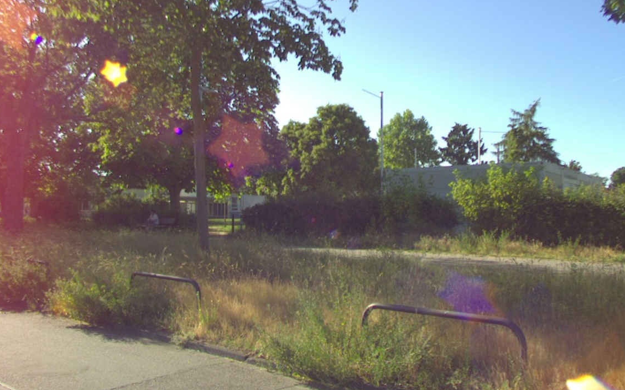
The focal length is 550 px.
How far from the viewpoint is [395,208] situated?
57.8 ft

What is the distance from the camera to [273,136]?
1178 inches

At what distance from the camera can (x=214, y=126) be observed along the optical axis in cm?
2638

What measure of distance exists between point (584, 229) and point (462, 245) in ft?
10.0

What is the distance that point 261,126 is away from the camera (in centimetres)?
3097

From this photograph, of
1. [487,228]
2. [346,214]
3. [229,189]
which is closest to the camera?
[487,228]

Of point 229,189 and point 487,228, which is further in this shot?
point 229,189

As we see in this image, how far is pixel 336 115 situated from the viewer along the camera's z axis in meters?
40.2

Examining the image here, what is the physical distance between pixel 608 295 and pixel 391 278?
2.99m

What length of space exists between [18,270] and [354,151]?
34792 mm

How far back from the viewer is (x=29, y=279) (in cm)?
904

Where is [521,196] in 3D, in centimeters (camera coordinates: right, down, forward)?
(575, 3, 1559)

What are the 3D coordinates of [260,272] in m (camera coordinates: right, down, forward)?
(-0.90, 1.30, 9.54)

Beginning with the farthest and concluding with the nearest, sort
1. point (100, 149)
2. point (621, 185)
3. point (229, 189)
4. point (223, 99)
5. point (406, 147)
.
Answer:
point (406, 147), point (229, 189), point (223, 99), point (100, 149), point (621, 185)

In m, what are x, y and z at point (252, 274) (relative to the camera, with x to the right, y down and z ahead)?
(-1.02, 1.31, 9.30)

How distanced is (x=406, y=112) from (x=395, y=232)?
52.5m

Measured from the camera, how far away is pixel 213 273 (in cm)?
909

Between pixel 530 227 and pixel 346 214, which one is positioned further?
pixel 346 214

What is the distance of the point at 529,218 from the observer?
15.4 meters

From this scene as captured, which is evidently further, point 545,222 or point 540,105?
point 540,105

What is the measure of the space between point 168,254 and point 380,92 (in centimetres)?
1454

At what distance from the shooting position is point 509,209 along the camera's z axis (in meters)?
15.7

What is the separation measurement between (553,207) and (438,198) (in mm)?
3527
